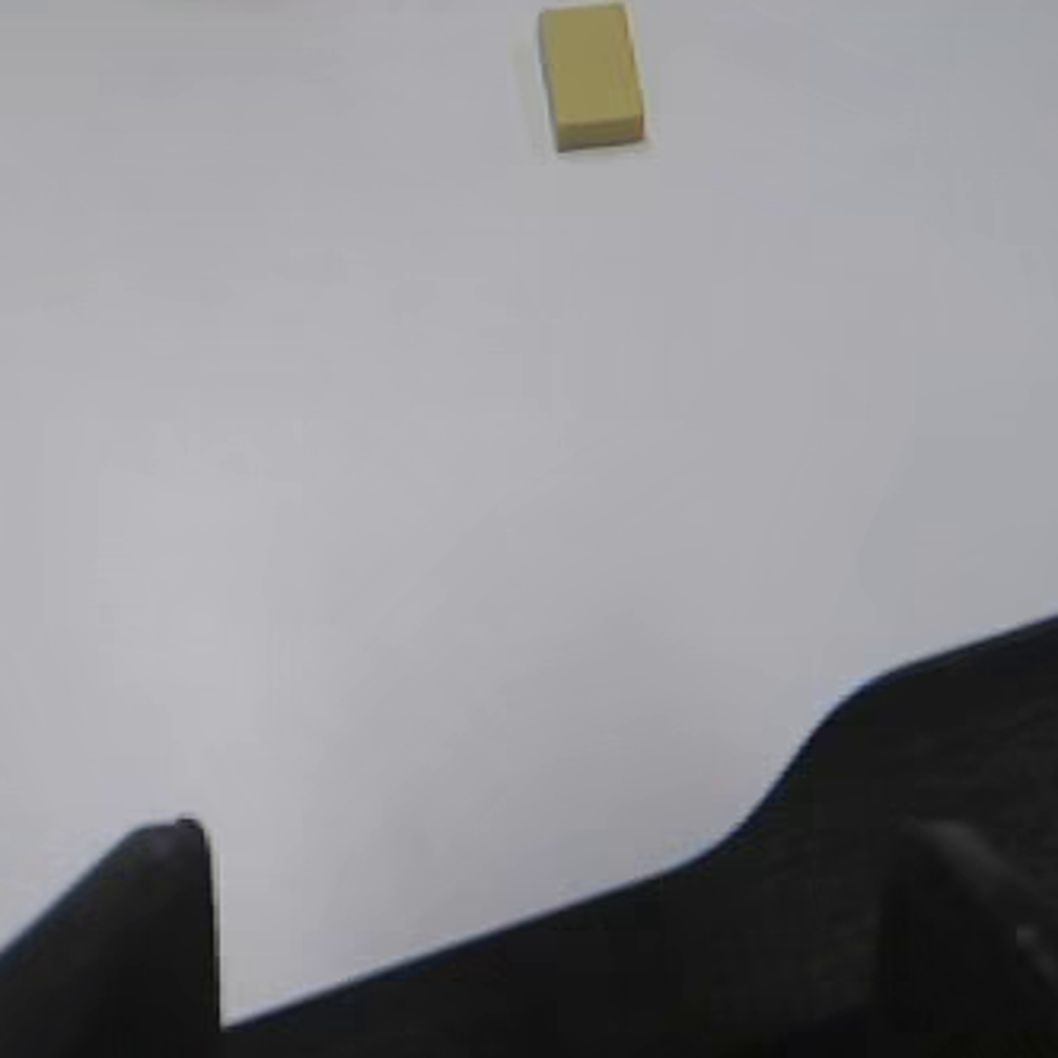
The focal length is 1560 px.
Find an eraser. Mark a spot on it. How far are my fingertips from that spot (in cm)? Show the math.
Where the fingertips would meet: pixel (538, 932), depth ≈ 12.0 cm
Eraser: pixel (594, 71), depth ≈ 37.1 cm
Forward = object depth − fingertip depth = 37.1 − 12.0 = 25.1 cm
Right of the fingertips ≈ 1.8 cm
Down from the fingertips ≈ -13.8 cm
Straight-line distance = √(forward² + right² + down²) = √(25.1² + 1.8² + (-13.8)²) = 28.7 cm
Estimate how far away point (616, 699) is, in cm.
33.0
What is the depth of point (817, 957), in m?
1.01
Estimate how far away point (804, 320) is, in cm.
36.2
